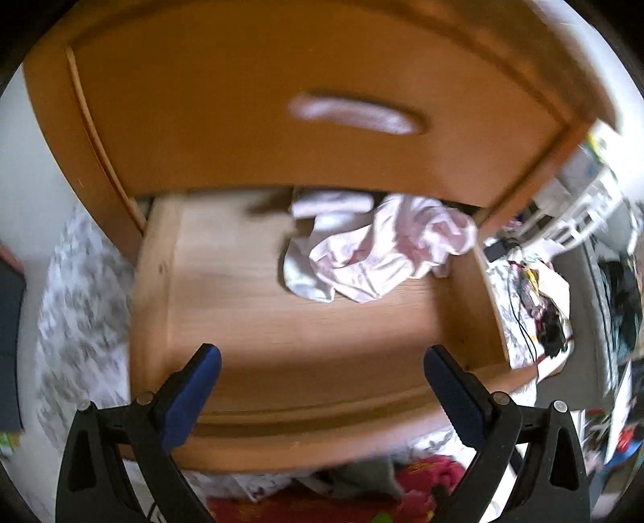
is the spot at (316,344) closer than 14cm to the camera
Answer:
No
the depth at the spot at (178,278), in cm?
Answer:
About 23.6cm
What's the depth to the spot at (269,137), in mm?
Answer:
About 139mm
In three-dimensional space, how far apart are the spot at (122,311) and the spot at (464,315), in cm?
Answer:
About 57.3cm
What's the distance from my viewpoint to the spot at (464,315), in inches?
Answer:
About 11.0in
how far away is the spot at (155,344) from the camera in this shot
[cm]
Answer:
About 17.9cm
